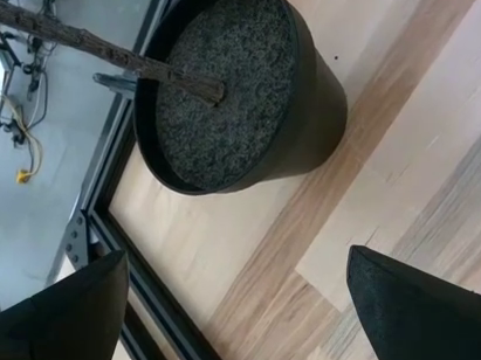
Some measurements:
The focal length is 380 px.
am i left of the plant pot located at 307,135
yes
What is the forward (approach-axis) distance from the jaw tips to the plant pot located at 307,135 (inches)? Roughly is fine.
4 in
